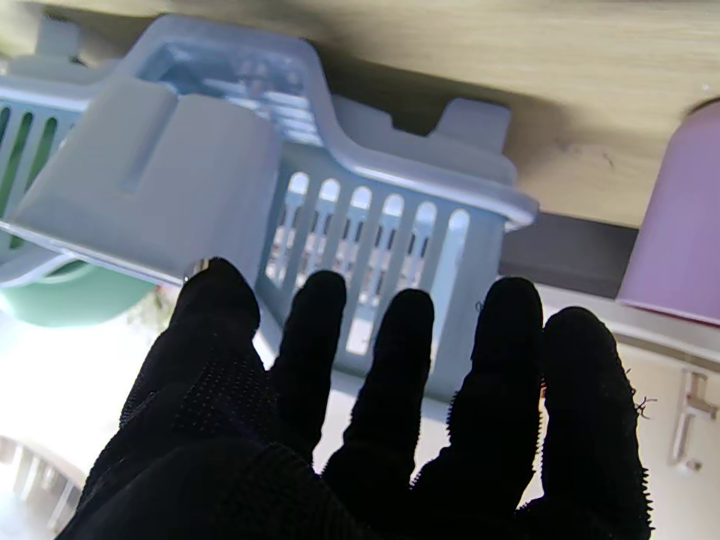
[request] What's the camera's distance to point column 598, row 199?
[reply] Approx. 414 millimeters.
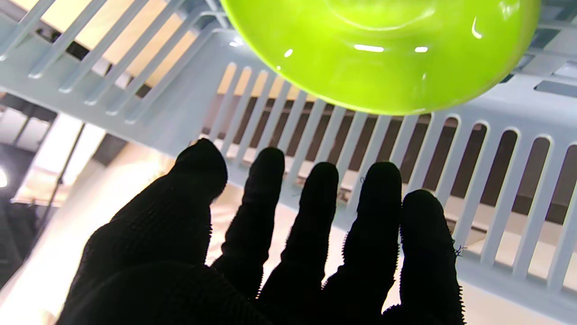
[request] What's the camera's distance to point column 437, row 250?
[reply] Approx. 99 millimeters.
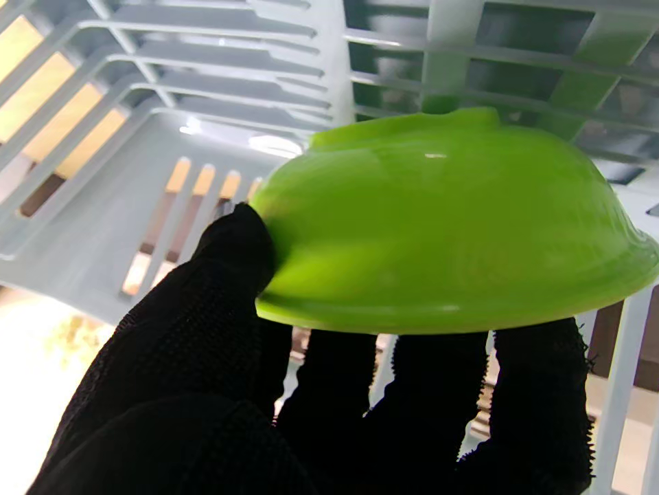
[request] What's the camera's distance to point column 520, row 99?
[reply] Approx. 145 millimeters.
